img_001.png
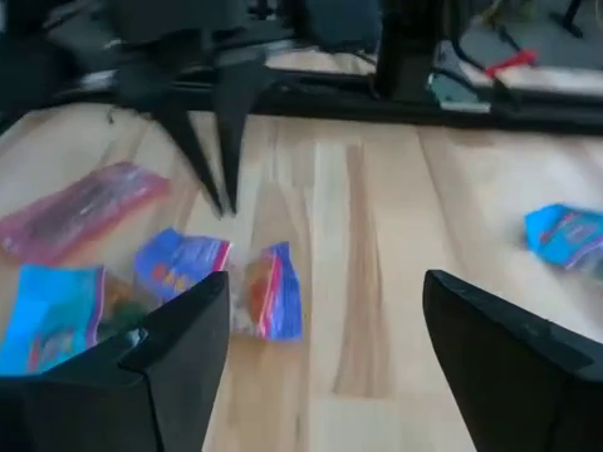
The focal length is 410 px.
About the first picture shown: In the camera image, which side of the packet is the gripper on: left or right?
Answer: right
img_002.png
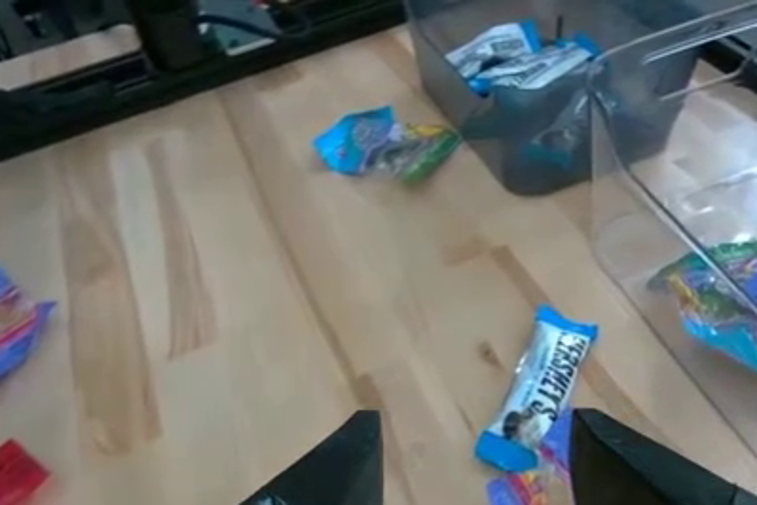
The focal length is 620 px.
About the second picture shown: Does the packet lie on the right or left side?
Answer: right
